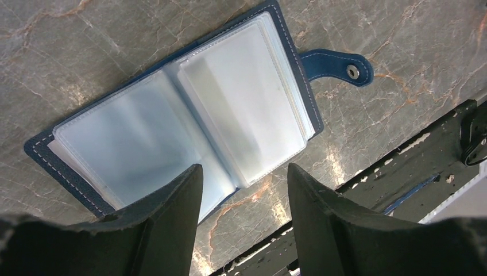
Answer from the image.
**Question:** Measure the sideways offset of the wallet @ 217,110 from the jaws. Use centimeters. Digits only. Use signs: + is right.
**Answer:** -1.6

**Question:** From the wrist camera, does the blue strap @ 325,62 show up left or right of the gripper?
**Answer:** right

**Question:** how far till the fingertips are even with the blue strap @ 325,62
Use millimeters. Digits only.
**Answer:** 67

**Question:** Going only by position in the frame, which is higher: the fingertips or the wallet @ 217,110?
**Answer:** the wallet @ 217,110

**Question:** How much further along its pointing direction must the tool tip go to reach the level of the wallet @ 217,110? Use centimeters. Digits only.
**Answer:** 2.8

